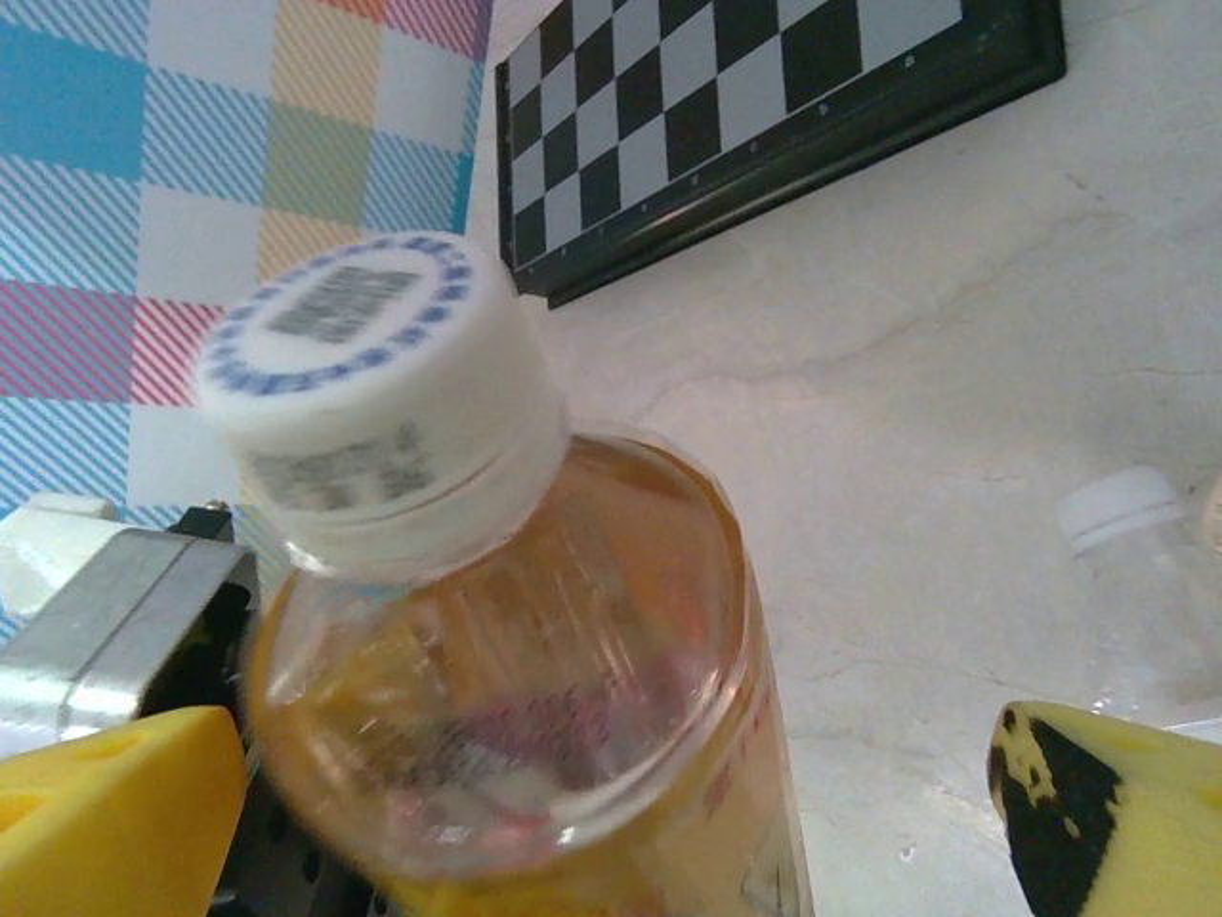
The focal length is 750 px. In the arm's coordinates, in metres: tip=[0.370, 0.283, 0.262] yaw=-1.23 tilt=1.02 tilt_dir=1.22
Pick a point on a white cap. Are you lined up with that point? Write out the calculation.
White cap: at (1131, 501)
Going straight down, the gripper lands at: (1199, 615)
Error right in the picture ≈ -0.002 m
Error up in the picture ≈ 0.036 m
Picture right, in the arm's axes = (cos(yaw), sin(yaw)) = (cos(-1.23), sin(-1.23)) = (0.334, -0.942)
Picture up, in the arm's axes = (-sin(yaw), cos(yaw)) = (0.942, 0.334)
Move = error right × picture right + error up × picture up = -0.002 × (0.334, -0.942) + 0.036 × (0.942, 0.334) = (0.033, 0.014) m
Target = tip + move = (0.370, 0.283) + (0.033, 0.014) = (0.403, 0.297) m
Length of the move = √(0.033² + 0.014²) = 0.036 m
Lined up (within 0.02 m)? 0.036 ≥ 0.02, so no
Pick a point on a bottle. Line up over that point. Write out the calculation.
Bottle: at (1156, 577)
Going straight down, the gripper lands at: (1199, 615)
Error right in the picture ≈ -0.011 m
Error up in the picture ≈ 0.011 m
Picture right, in the arm's axes = (cos(yaw), sin(yaw)) = (cos(-1.23), sin(-1.23)) = (0.334, -0.942)
Picture up, in the arm's axes = (-sin(yaw), cos(yaw)) = (0.942, 0.334)
Move = error right × picture right + error up × picture up = -0.011 × (0.334, -0.942) + 0.011 × (0.942, 0.334) = (0.007, 0.014) m
Target = tip + move = (0.370, 0.283) + (0.007, 0.014) = (0.377, 0.297) m
Length of the move = √(0.007² + 0.014²) = 0.016 m
Lined up before moving (within 0.02 m)? 0.016 < 0.02, so yes
